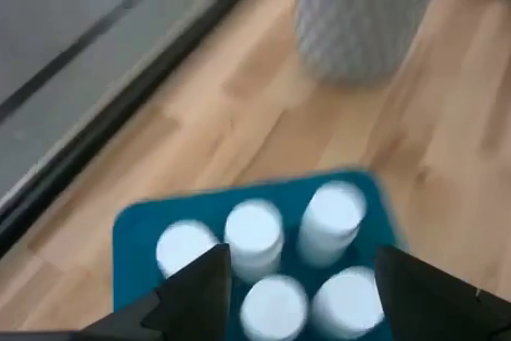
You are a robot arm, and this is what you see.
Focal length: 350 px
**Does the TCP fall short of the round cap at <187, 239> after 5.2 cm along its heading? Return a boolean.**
true

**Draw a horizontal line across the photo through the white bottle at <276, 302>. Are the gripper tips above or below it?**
above

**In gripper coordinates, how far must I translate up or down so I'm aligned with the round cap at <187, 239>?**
down by 4.4 cm

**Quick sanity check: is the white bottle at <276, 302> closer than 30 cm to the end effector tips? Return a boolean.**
true

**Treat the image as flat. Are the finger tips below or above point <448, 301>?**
above

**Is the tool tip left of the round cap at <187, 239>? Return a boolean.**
false

